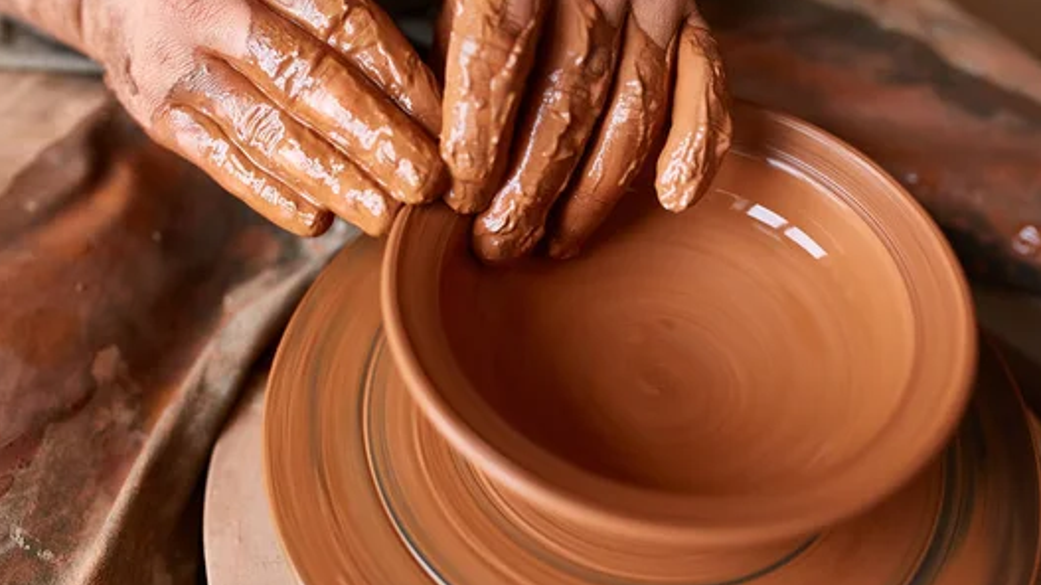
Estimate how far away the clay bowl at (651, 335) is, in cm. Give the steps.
Endpoints: (382, 320), (975, 320)
Physical span: about 20.6 cm
Apparent span = 975 - 382 = 593 px
Focal length: about 1690 px
Depth = focal length * physical span / apparent span = 1690 * 20.6 / 593 = 58.7 cm
